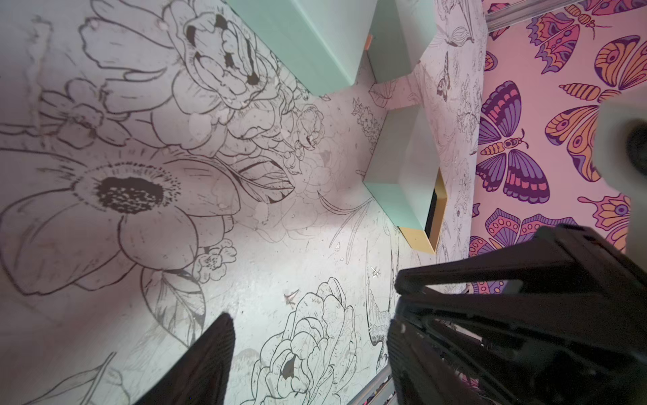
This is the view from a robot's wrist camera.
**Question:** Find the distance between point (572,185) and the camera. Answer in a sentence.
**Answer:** Point (572,185) sits 21.7in from the camera.

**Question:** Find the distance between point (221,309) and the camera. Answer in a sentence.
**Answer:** Point (221,309) sits 5.1in from the camera.

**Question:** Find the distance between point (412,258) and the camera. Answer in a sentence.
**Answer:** Point (412,258) sits 13.4in from the camera.

